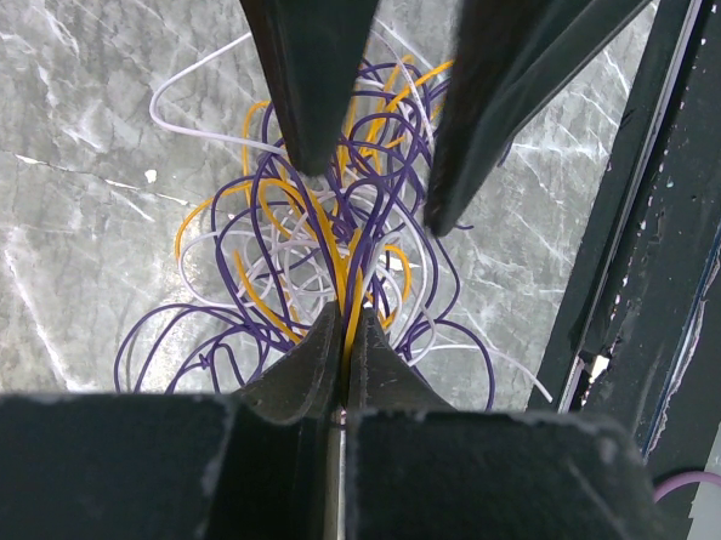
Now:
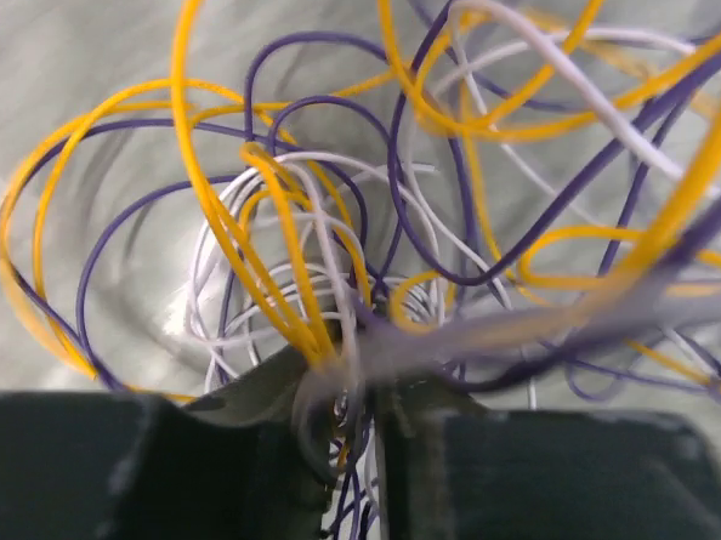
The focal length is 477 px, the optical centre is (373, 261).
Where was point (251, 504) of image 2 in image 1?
on the gripper
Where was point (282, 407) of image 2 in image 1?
on the gripper
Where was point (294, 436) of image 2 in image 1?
on the gripper
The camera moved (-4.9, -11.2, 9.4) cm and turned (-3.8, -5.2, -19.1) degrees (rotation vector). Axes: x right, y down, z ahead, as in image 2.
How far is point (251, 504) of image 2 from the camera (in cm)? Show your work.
Match in image 1: it moves with the camera, so can't triangulate
Depth by eye ≈ 5.8 cm
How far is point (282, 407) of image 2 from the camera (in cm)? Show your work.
Match in image 1: it moves with the camera, so can't triangulate
Depth by eye ≈ 7.3 cm
